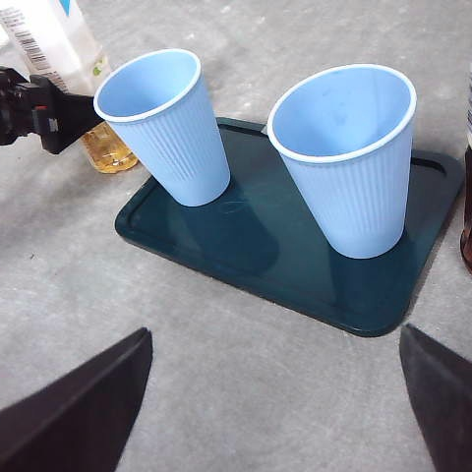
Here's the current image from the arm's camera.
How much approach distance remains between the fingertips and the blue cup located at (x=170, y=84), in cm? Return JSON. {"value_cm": 26.9}
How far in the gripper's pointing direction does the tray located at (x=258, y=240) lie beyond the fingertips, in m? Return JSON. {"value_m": 0.217}
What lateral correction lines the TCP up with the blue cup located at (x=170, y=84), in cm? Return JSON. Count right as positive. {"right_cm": -8.4}
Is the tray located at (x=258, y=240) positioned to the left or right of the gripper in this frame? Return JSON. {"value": "left"}
